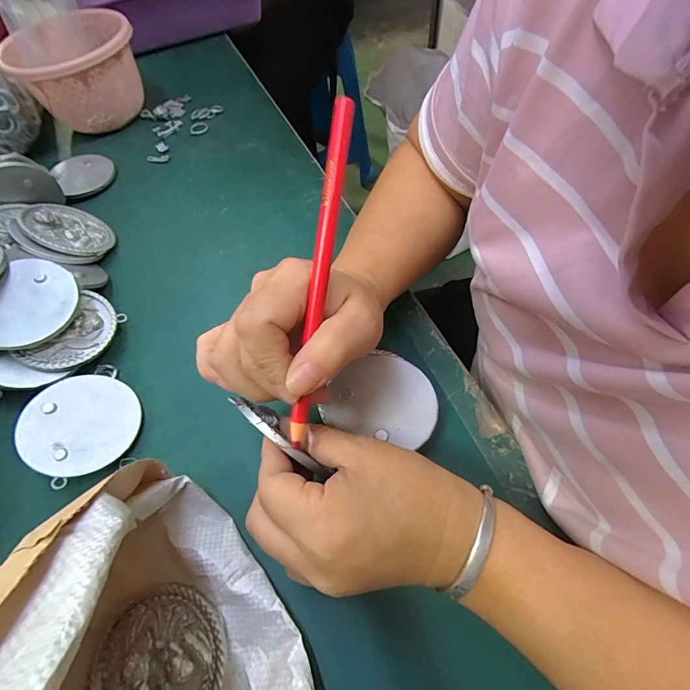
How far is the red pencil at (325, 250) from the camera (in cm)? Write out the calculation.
Edges: (345, 96), (292, 446)
True size across the view ≈ 17.0 cm
Size in pixels = √((345 − 292)² + (446 − 96)²) = 354 px
Focal length ≈ 380 px
Distance from the camera = focal length × true size / size in pixels = 380 × 17.0 / 354 = 18.2 cm
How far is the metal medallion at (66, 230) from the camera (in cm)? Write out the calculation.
Edges: (19, 214), (114, 246)
True size across the view ≈ 9.5 cm
Size in pixels = √((114 − 19)² + (246 − 214)²) = 100 px
Distance from the camera = focal length × true size / size in pixels = 380 × 9.5 / 100 = 36.1 cm
